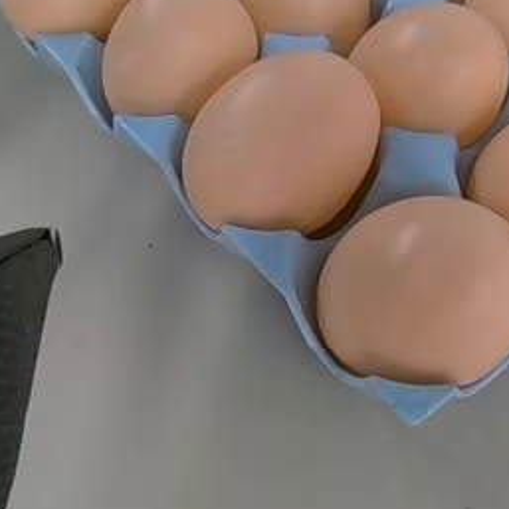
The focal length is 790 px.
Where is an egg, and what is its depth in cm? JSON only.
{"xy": [282, 145], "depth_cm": 17.6}
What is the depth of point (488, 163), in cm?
18.1
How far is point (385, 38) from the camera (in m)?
0.20
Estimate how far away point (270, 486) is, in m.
0.17
